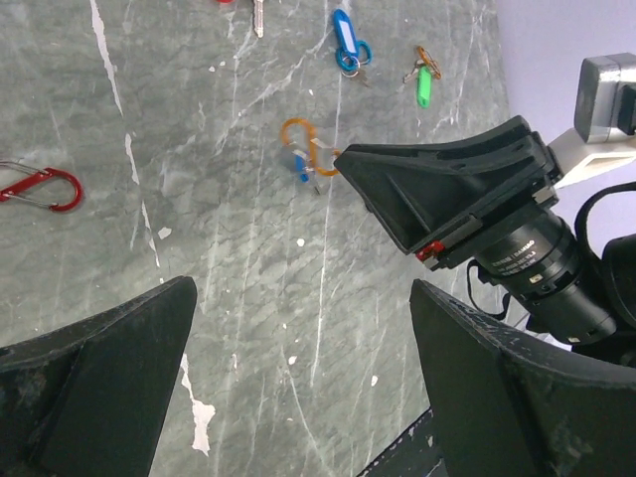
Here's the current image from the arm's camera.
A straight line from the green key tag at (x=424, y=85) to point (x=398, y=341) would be 0.293 m long.
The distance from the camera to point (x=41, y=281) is 0.204 m.
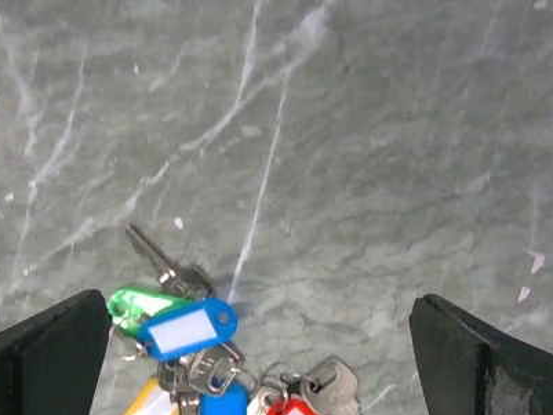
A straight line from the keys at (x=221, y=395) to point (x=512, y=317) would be 0.138 m long.
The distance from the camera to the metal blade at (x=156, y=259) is 0.252 m.
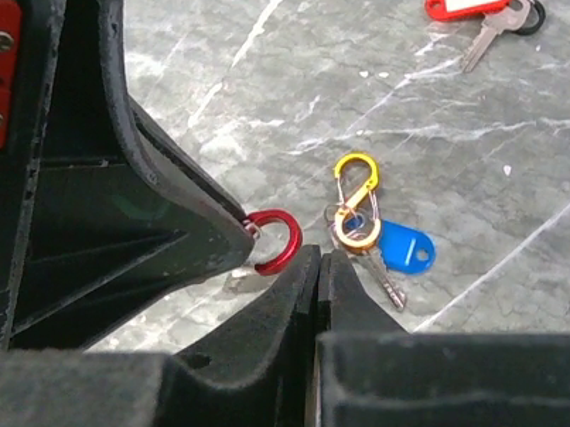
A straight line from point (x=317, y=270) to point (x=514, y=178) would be 0.181 m long.
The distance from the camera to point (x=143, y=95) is 0.321 m.
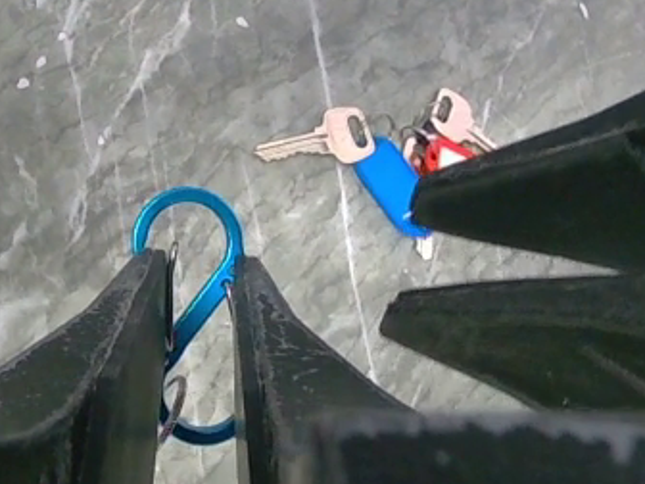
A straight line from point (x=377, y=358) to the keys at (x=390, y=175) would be 0.076 m long.
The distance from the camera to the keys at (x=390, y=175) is 0.323 m.
